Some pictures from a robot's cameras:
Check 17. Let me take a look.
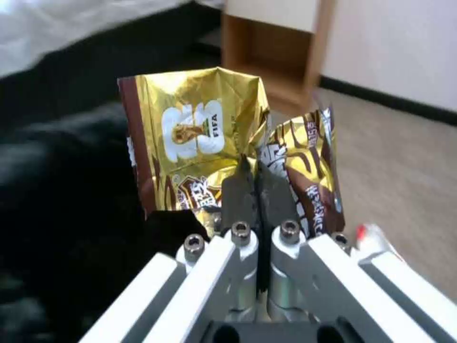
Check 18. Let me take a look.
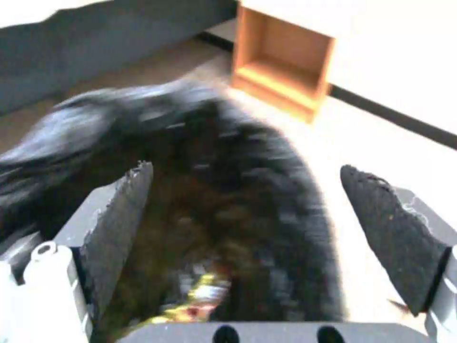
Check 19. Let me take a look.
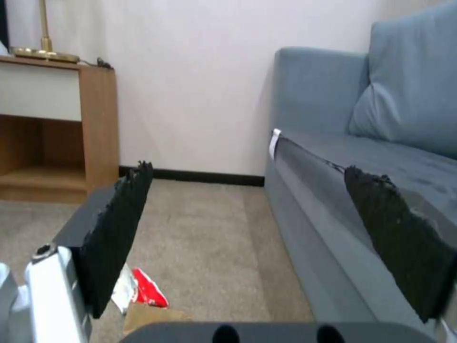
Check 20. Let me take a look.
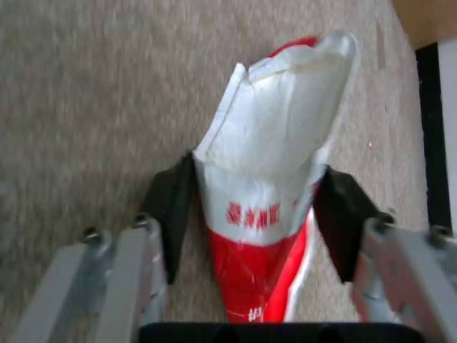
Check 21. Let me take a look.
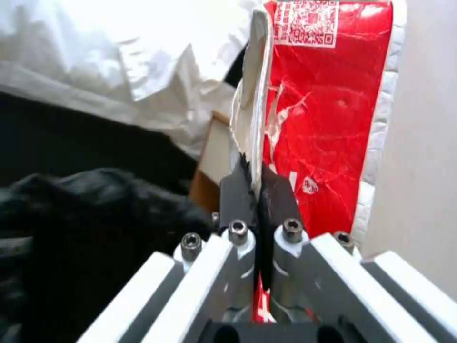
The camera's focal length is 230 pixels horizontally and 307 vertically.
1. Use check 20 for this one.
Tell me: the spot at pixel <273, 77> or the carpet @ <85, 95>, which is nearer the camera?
carpet @ <85, 95>
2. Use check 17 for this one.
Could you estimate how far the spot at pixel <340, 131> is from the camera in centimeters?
95.3
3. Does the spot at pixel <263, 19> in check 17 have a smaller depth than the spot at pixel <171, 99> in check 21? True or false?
false
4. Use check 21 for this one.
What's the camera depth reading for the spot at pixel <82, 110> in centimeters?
54.0
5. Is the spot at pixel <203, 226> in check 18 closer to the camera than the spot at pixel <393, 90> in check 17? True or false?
true
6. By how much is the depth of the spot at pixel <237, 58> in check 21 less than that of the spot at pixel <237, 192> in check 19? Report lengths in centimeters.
27.1
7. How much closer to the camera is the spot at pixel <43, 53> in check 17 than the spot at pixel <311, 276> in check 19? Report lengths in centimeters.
10.9
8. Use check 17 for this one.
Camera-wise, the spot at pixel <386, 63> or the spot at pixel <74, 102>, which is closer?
spot at pixel <74, 102>
